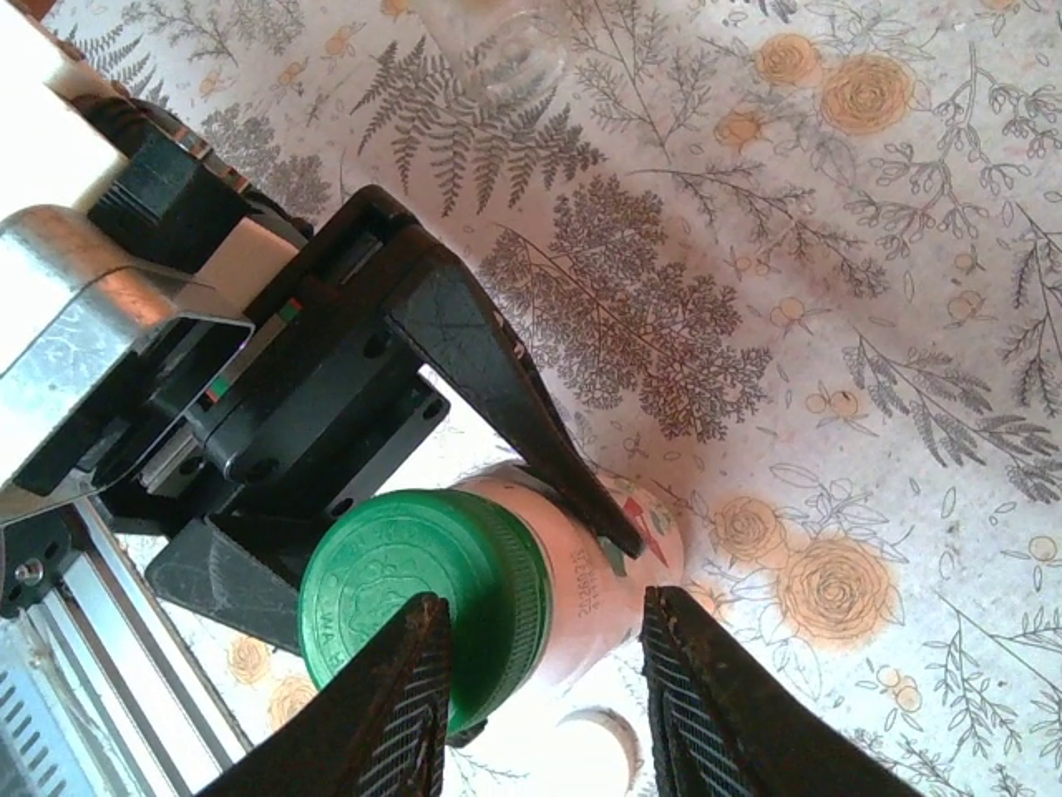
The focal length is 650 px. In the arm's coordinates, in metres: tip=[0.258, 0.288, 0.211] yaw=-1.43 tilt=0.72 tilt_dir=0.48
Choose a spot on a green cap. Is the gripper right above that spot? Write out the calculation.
Green cap: pixel (448, 543)
Where the gripper would land: (590, 601)
Gap right in the image ≈ -0.015 m
Gap up in the image ≈ 0.011 m
Image right, in the arm's axes = (cos(yaw), sin(yaw)) = (cos(-1.43), sin(-1.43)) = (0.140, -0.990)
Image up, in the arm's axes = (-sin(yaw), cos(yaw)) = (0.990, 0.140)
Move = gap right × image right + gap up × image up = -0.015 × (0.140, -0.990) + 0.011 × (0.990, 0.140) = (0.009, 0.016) m
New position = tip + move = (0.258, 0.288) + (0.009, 0.016) = (0.267, 0.304) m
Length of the move = √(0.009² + 0.016²) = 0.018 m
Lined up (within 0.02 m)? 0.018 < 0.02, so yes
